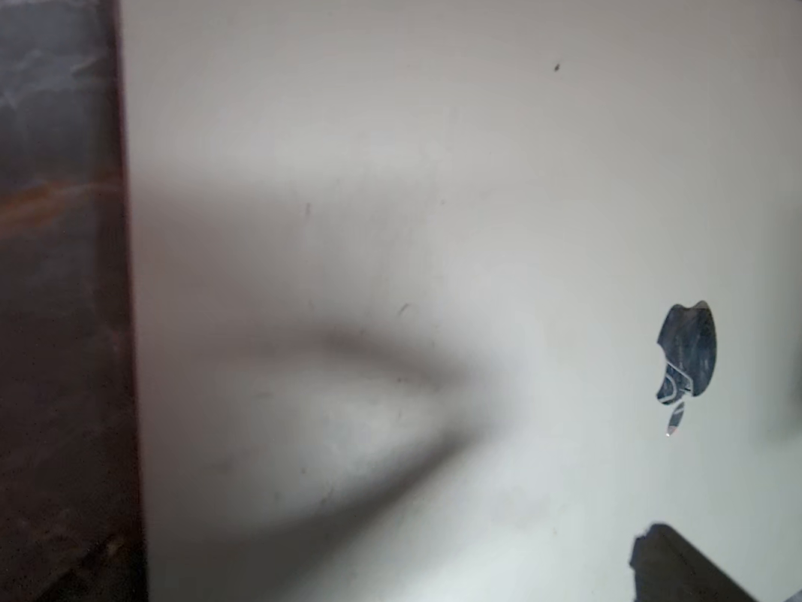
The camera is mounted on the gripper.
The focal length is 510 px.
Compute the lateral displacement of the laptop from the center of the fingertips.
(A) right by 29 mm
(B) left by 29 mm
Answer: (A)
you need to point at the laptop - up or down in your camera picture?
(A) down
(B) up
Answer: (B)
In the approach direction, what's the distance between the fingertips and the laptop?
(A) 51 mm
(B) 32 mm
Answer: (A)
